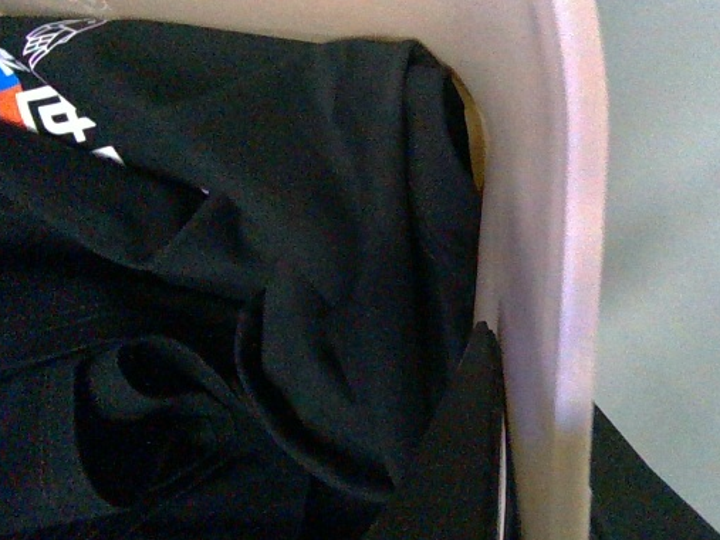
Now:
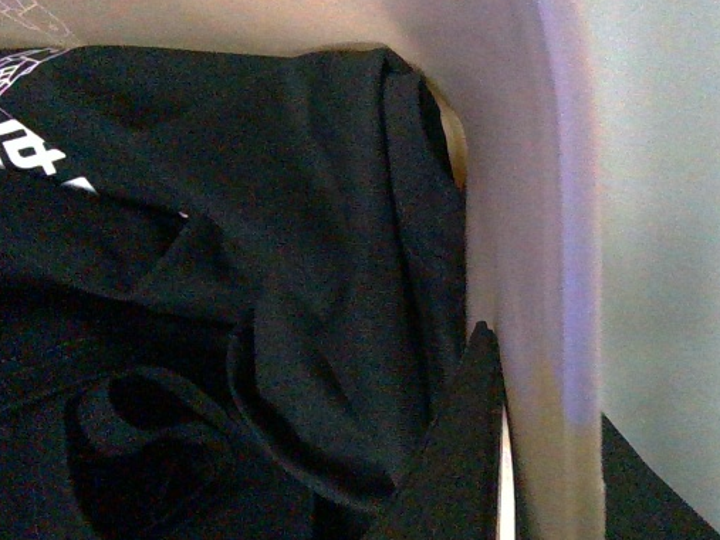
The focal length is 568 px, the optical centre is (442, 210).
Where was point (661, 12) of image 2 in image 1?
[632, 136]
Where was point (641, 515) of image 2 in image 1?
on the gripper
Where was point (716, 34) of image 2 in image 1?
[682, 160]
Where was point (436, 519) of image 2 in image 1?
on the gripper
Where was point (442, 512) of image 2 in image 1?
on the gripper
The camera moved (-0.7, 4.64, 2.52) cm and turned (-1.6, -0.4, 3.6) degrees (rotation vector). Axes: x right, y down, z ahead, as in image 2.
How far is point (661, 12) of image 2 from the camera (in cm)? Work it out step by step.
Same point in image 1: (632, 136)
Lens distortion: small
With the camera's turn undone = (632, 136) rotated by (1.6, 0.4, -3.6) degrees = (632, 108)
Disparity in y = 108 − 12 = 96 px
Pixels from centre = 108 − 210 = -102 px
Depth = (focal length × move down − pixels from centre × move ahead) / disparity = (568 × 4.64 − (-102) × 2.52) / 96 = (2635.52 − (-257.04)) / 96 = 2892.56 / 96 = 30.1 cm
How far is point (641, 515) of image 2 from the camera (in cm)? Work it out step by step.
Same point in image 1: it moves with the camera, so can't triangulate
Estimated depth ≈ 6.1 cm
